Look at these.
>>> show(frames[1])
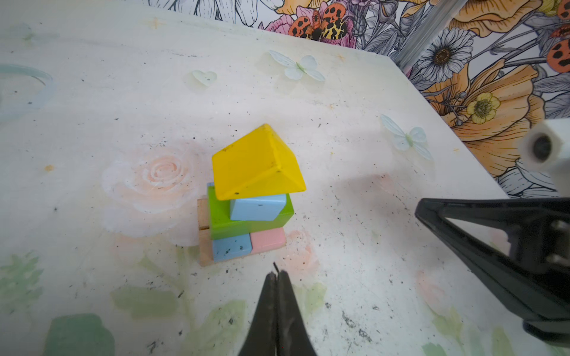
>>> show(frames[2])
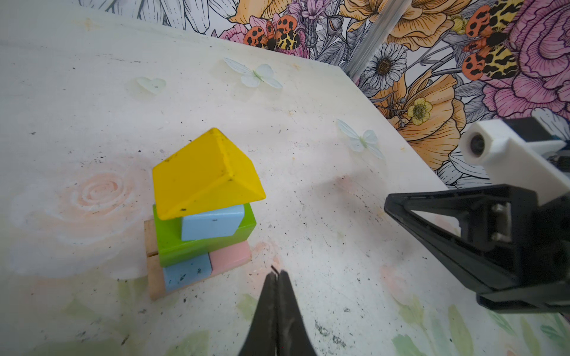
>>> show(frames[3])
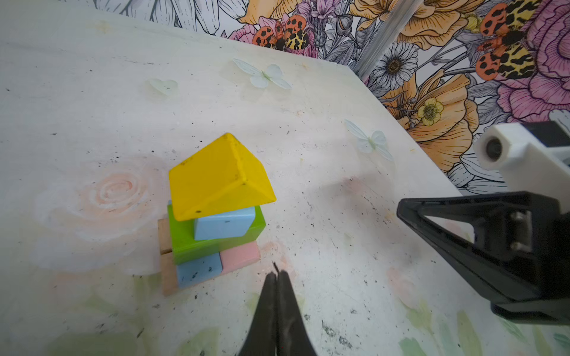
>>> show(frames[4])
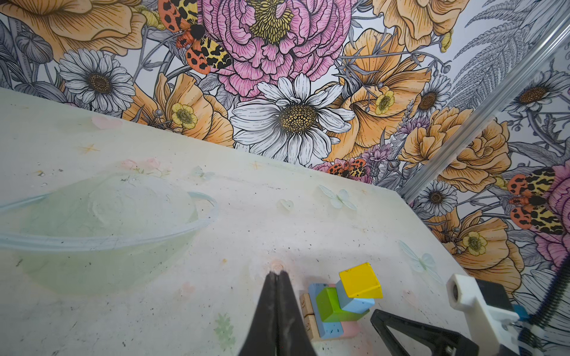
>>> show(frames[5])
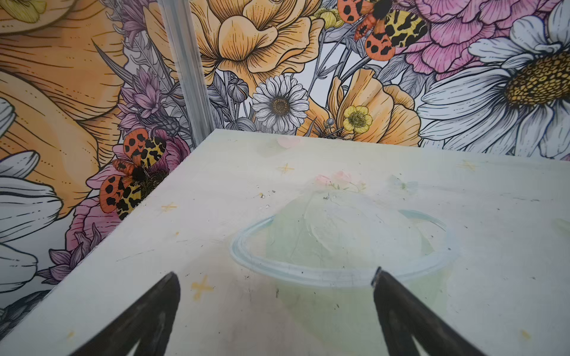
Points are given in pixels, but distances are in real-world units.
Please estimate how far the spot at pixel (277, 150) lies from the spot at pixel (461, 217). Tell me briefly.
Close to 305 millimeters.
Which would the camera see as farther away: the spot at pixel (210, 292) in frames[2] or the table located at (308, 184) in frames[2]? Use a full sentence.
The table located at (308, 184) in frames[2] is the more distant one.
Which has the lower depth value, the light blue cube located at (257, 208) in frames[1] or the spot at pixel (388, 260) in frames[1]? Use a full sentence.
That would be the light blue cube located at (257, 208) in frames[1].
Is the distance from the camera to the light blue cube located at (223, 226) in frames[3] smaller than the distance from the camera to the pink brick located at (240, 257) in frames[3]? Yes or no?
Yes.
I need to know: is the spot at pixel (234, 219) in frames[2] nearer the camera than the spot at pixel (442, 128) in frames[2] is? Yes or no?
Yes.
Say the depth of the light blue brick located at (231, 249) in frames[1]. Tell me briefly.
It's about 152 millimeters away.
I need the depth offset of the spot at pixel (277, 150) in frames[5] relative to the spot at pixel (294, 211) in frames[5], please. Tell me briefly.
Around 129 millimeters, I think.
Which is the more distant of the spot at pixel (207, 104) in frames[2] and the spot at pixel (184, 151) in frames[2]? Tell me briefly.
The spot at pixel (207, 104) in frames[2] is deeper.
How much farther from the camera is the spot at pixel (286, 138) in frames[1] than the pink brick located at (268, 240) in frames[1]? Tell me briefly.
by 112 millimeters
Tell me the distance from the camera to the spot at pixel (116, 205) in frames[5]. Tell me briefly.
It's 316 millimeters away.
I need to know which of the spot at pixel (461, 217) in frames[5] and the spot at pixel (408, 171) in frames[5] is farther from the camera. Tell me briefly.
The spot at pixel (408, 171) in frames[5] is farther.
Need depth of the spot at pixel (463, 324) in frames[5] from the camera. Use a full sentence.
The camera is 179 millimeters from the spot at pixel (463, 324) in frames[5].
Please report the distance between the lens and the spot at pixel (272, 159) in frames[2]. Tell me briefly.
Around 270 millimeters.
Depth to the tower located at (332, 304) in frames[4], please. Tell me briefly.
251 millimeters.
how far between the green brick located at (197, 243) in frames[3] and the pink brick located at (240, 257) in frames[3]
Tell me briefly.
They're about 44 millimeters apart.
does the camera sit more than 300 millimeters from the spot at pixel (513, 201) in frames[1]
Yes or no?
No.
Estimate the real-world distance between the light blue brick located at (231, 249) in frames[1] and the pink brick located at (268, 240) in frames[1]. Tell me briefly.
30 millimeters
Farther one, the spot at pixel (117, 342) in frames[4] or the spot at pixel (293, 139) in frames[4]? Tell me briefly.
That would be the spot at pixel (293, 139) in frames[4].
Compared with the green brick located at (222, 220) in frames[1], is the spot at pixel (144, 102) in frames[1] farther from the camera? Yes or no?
Yes.
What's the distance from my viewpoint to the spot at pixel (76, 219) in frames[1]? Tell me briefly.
158 millimeters or so.
